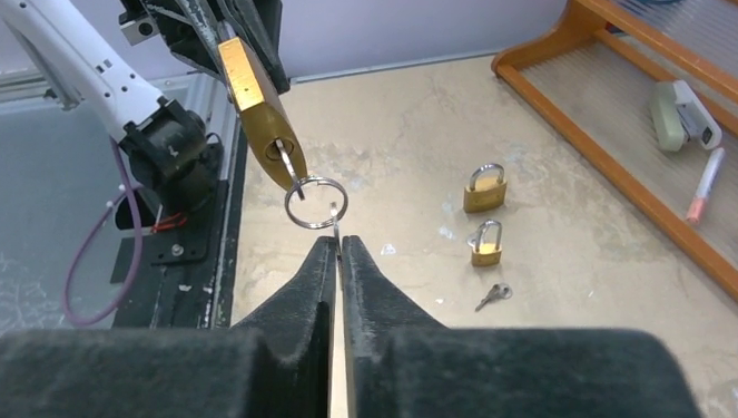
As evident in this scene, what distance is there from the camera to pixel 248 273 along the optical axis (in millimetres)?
559

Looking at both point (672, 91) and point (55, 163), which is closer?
point (672, 91)

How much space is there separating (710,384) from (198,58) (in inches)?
19.39

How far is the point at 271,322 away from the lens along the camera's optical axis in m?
0.081

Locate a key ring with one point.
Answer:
(315, 201)

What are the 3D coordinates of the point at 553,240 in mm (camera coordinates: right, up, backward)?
(203, -34, -546)

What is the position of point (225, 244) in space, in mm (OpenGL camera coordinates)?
(-176, -43, -583)

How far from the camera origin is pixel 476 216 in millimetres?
576

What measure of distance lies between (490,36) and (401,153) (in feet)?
1.021

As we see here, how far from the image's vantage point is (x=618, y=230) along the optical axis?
0.546 m

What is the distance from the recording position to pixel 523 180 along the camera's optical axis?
60.4cm

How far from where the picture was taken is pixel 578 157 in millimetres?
617

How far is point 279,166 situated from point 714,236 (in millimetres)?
553

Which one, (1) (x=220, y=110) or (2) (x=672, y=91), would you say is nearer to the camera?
(2) (x=672, y=91)

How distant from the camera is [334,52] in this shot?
0.806 m

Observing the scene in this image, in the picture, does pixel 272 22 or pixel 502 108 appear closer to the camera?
pixel 272 22

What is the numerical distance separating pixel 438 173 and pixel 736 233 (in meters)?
0.324

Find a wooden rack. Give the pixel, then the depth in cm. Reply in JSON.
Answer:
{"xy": [514, 64], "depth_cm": 71.8}

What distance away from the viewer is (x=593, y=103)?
2.205ft
